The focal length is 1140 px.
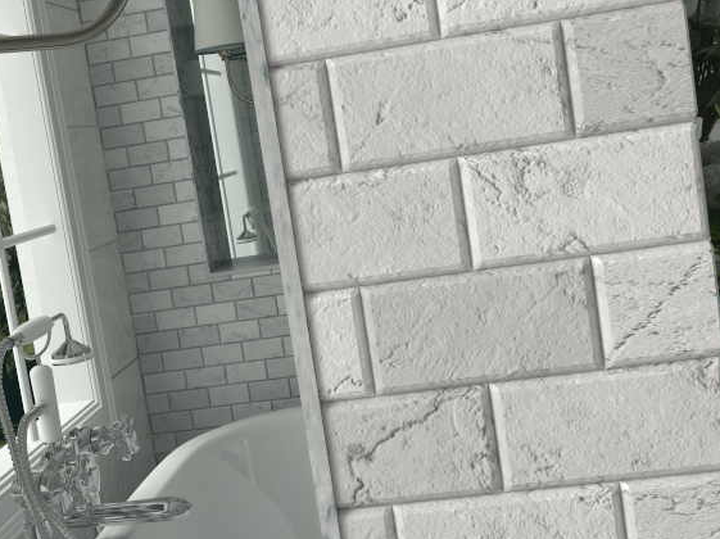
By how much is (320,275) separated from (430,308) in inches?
2.6

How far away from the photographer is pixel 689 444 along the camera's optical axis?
0.67 meters

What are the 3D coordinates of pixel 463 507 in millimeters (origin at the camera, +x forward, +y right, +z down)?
(681, 61, 141)

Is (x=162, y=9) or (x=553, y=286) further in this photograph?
(x=162, y=9)

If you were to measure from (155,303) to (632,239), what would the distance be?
1.24 ft

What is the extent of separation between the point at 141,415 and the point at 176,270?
0.12 metres

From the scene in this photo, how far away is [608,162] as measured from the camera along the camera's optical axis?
0.65 meters

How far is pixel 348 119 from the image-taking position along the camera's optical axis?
65cm

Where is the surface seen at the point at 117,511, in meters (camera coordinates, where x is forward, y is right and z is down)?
(0.89, -0.19, 0.19)

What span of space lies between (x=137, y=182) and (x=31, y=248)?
0.33ft

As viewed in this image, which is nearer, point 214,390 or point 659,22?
point 659,22

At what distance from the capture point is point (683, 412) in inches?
26.1

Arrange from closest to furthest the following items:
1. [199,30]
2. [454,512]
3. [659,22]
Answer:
[659,22] < [454,512] < [199,30]

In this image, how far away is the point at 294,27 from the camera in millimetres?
649

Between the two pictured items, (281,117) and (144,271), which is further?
(144,271)

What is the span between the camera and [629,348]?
661 mm

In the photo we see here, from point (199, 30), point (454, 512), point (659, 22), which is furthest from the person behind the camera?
point (199, 30)

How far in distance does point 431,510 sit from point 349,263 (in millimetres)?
155

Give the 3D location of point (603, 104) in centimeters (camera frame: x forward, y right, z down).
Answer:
(64, 14, -9)

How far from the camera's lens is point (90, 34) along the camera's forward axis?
2.76 ft

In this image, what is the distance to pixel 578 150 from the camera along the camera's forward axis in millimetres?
647

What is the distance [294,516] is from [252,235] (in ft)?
0.72

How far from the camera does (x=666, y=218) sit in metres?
0.65
